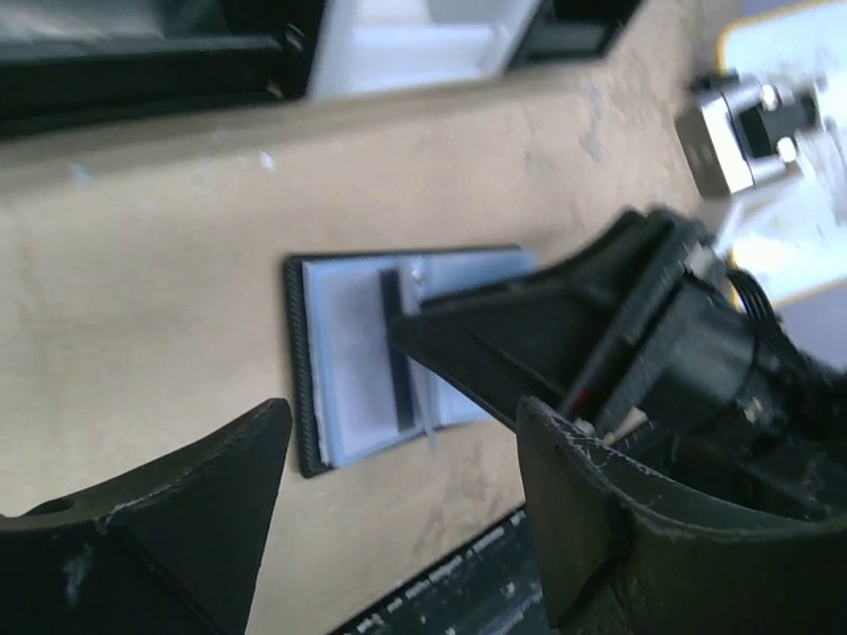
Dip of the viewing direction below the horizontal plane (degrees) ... 48°
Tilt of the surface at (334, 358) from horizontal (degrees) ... 8°
